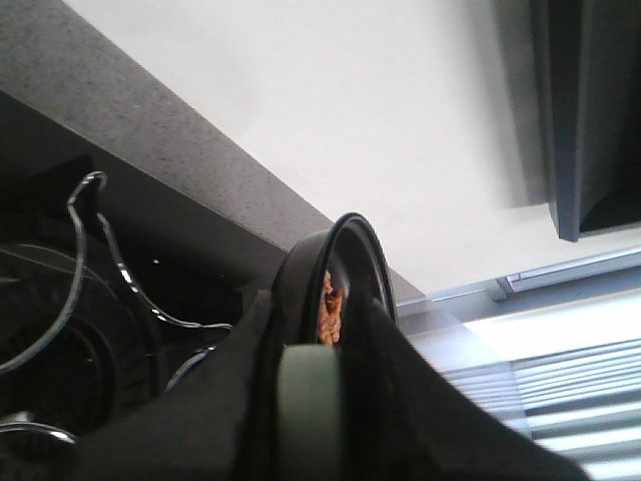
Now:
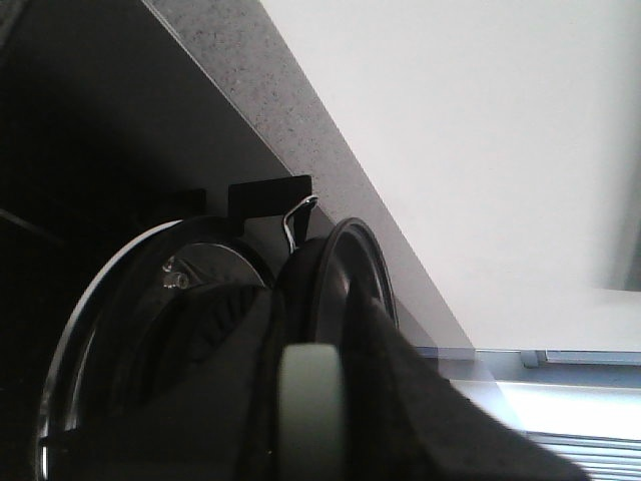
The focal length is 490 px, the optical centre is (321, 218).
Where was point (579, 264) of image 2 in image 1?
[478, 190]
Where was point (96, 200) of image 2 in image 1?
out of view
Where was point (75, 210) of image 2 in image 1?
out of view
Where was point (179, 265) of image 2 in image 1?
out of view
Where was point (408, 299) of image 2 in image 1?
hidden
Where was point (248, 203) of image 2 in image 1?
[39, 196]
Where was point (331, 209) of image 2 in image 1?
[200, 191]
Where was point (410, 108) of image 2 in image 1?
[249, 72]
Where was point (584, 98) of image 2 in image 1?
[405, 27]
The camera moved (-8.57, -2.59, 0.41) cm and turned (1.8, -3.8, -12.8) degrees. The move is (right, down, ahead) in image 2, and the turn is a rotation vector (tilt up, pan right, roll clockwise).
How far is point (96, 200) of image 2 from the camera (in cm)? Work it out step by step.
Same point in image 1: out of view, so can't triangulate
Depth ≈ 21.0 cm
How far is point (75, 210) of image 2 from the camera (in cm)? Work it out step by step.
Same point in image 1: out of view, so can't triangulate
Depth ≈ 20.0 cm
